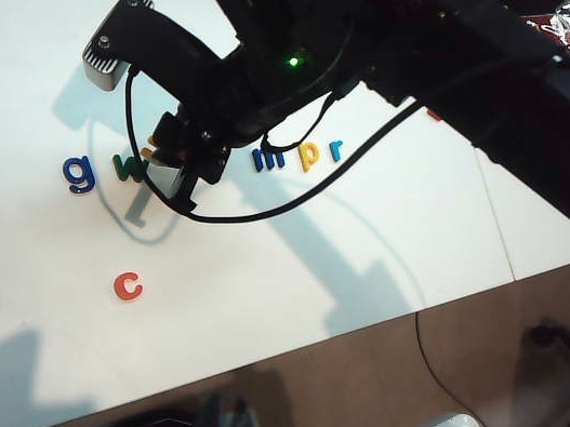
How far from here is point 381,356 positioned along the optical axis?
1.460 metres

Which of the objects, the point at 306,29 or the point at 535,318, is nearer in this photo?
the point at 306,29

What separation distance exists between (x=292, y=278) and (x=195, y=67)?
0.247m

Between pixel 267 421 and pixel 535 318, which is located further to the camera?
pixel 535 318

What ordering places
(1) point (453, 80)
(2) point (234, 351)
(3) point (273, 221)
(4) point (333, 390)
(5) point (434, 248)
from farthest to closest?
(4) point (333, 390) > (5) point (434, 248) > (3) point (273, 221) > (2) point (234, 351) > (1) point (453, 80)

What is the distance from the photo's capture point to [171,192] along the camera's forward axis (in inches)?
13.22

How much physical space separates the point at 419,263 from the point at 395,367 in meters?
0.990

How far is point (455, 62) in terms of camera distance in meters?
0.225

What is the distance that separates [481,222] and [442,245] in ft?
0.263

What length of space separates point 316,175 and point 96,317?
27.0cm

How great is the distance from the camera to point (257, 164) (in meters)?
0.514

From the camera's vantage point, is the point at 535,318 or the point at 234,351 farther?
the point at 535,318

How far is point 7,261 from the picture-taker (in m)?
0.391

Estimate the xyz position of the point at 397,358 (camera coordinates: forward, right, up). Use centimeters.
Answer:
(148.4, 33.8, -43.6)

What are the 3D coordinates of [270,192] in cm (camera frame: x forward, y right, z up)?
(51.6, -1.5, 2.2)

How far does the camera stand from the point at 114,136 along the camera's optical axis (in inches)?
17.91

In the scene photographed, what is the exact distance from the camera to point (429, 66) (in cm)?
23.3

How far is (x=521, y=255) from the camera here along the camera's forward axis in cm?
66.5

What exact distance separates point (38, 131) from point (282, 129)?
9.56 inches

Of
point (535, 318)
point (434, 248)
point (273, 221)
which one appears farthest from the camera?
point (535, 318)

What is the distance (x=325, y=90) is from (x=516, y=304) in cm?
171.6

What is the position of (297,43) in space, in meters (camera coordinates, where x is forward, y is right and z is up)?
(0.272, 0.007, 0.094)

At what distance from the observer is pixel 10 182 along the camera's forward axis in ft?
1.333
